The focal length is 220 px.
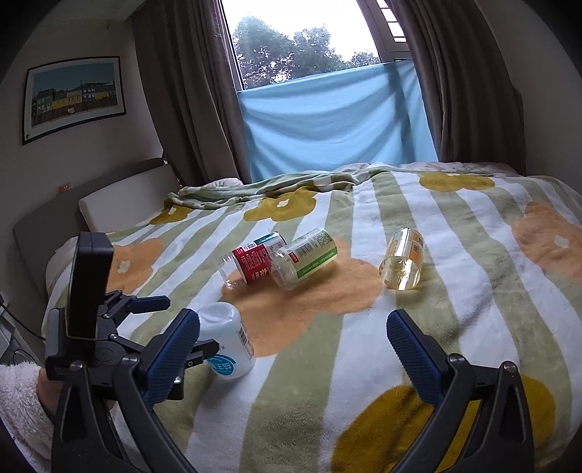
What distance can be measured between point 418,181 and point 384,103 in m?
0.740

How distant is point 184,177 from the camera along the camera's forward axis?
1230 mm

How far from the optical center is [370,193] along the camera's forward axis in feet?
2.095

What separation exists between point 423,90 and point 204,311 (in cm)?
128.3

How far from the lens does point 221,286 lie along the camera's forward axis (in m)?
0.411

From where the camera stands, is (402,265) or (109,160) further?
(109,160)

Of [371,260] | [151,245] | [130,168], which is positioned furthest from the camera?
[130,168]

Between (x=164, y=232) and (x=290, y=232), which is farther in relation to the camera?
(x=164, y=232)

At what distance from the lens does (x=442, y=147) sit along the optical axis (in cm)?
86.0

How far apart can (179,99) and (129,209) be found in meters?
0.711

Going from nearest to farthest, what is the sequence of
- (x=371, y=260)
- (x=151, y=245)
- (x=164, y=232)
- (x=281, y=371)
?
(x=281, y=371) < (x=371, y=260) < (x=151, y=245) < (x=164, y=232)

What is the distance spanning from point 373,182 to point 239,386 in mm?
685

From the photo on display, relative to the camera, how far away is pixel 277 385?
0.699 ft

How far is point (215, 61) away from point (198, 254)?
1113mm

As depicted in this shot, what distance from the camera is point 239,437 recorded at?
0.160 meters

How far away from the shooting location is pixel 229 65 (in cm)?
91.8

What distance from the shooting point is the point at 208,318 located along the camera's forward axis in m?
0.232

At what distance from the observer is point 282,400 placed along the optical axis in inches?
7.64

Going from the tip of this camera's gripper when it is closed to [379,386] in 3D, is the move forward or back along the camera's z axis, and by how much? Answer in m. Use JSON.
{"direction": "forward", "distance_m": 0.047}

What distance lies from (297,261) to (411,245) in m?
0.180

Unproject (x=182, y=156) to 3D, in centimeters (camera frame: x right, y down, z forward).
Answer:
(-67.1, -55.9, 117.8)

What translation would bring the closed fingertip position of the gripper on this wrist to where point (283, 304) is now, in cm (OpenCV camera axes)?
(-1.4, 5.1, 20.7)

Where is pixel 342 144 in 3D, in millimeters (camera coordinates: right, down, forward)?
(282, -577, 1137)

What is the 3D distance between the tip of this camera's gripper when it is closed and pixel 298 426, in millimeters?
137

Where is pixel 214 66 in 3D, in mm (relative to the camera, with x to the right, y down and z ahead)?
(-432, -1007, 879)

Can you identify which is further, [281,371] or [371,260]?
[371,260]

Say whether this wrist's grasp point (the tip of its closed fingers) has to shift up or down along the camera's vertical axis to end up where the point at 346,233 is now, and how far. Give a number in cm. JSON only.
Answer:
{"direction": "up", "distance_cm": 6.7}
